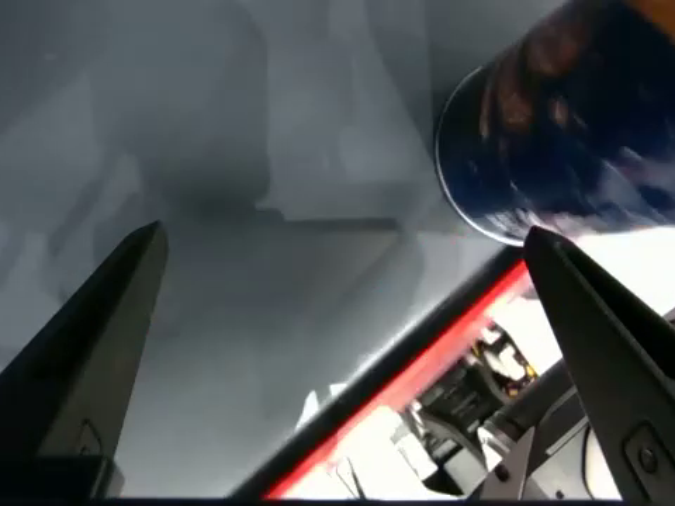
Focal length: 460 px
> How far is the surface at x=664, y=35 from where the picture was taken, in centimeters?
8 centimeters
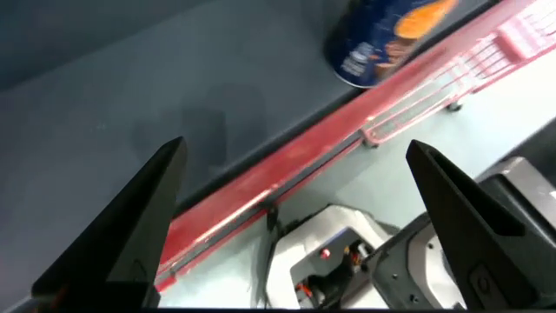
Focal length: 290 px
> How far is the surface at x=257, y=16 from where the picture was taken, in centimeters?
26 centimeters
